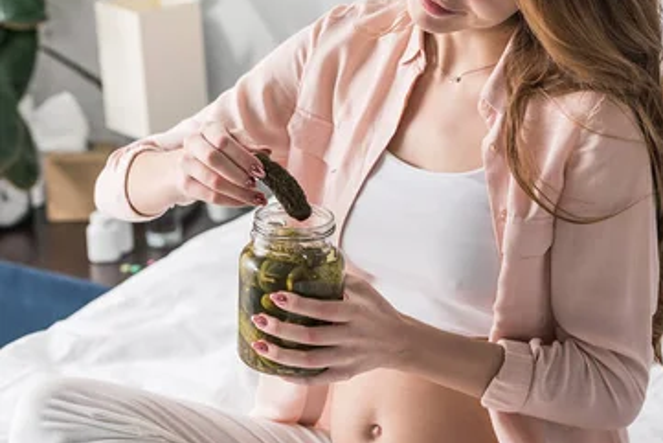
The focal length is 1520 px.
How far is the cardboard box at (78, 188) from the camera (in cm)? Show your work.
Edges: (77, 152), (77, 223)
Actual size ~ 13.7 cm
Size in the image = 223 - 152 = 71 px
Distance = focal length * actual size / size in the image = 1520 * 13.7 / 71 = 293.3 cm
